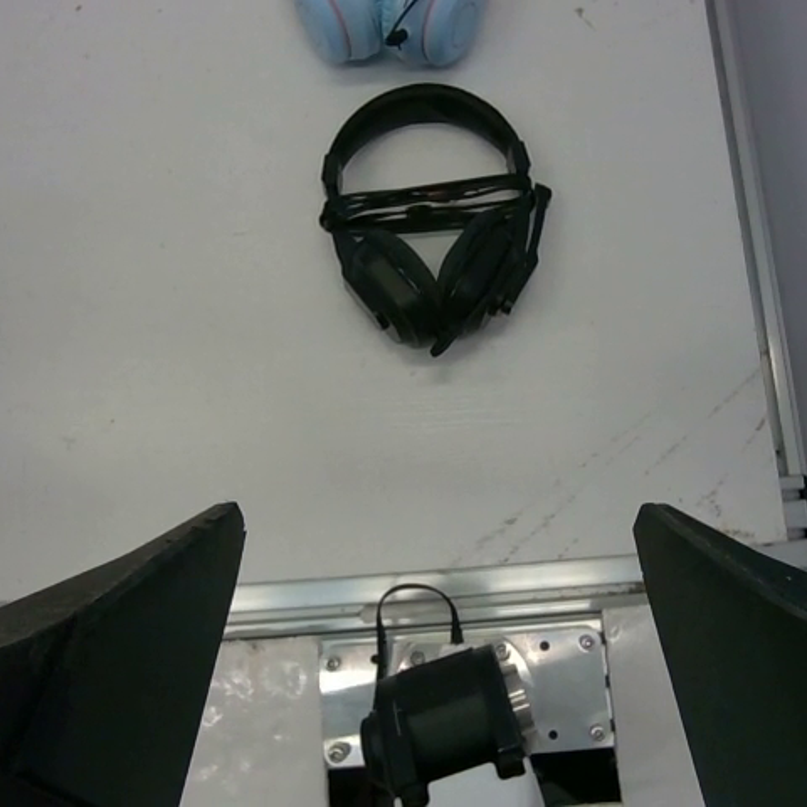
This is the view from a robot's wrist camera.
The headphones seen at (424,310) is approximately 163 millimetres in width.
